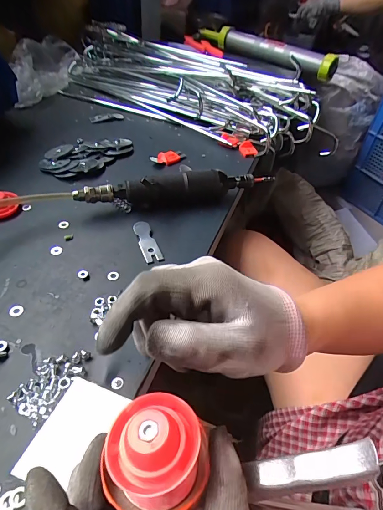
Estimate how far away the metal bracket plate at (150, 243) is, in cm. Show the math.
Edges: (139, 221), (157, 261)
Actual size across the view ≈ 5.3 cm
Apparent size = √((157 - 139)² + (261 - 221)²) = 44 px
Focal length ≈ 330 px
Depth = focal length · actual size / apparent size = 330 · 5.3 / 44 = 39.8 cm
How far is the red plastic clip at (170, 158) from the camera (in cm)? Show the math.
Edges: (151, 161), (185, 155)
Actual size across the view ≈ 5.7 cm
Apparent size = √((185 - 151)² + (161 - 155)²) = 35 px
Depth = focal length · actual size / apparent size = 330 · 5.7 / 35 = 53.7 cm
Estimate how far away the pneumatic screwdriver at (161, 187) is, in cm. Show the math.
Edges: (72, 196), (274, 180)
Actual size across the view ≈ 27.5 cm
Apparent size = √((274 - 72)² + (196 - 180)²) = 203 px
Depth = focal length · actual size / apparent size = 330 · 27.5 / 203 = 44.7 cm
